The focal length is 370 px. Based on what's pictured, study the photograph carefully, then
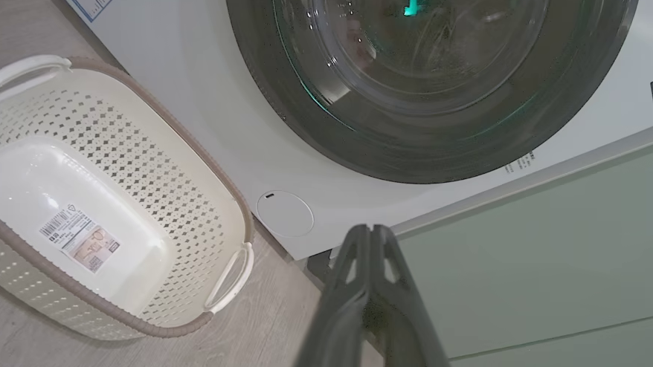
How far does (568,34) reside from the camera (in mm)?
404

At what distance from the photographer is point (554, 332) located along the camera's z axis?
0.718 meters

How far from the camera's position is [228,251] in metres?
0.522

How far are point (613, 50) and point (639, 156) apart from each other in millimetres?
180

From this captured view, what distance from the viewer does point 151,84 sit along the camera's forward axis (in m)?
0.628

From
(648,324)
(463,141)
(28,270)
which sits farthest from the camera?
(648,324)

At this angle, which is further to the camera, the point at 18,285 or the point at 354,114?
the point at 354,114

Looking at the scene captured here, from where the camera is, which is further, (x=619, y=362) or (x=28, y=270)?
(x=619, y=362)

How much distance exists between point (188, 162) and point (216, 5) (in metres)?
0.217

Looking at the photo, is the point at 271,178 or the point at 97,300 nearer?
the point at 97,300

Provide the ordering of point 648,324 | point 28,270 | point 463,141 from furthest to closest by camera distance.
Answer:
point 648,324 → point 463,141 → point 28,270

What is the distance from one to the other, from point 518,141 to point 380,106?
0.199 metres

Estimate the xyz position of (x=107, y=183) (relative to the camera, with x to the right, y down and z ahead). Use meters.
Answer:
(-0.298, 0.000, 0.543)

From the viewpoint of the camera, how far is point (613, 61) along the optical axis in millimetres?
394

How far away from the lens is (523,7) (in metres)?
0.427

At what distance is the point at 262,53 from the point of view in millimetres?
512

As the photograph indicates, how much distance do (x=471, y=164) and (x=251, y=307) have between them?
452 mm

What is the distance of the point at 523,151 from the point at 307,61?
12.68 inches

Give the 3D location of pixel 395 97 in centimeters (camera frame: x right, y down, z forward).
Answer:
(10.2, -12.8, 53.6)

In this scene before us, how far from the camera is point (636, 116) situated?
0.433 meters

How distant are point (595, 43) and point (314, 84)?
360mm

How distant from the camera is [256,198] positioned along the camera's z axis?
705 mm

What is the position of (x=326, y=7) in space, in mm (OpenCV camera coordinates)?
(1, -242, 509)
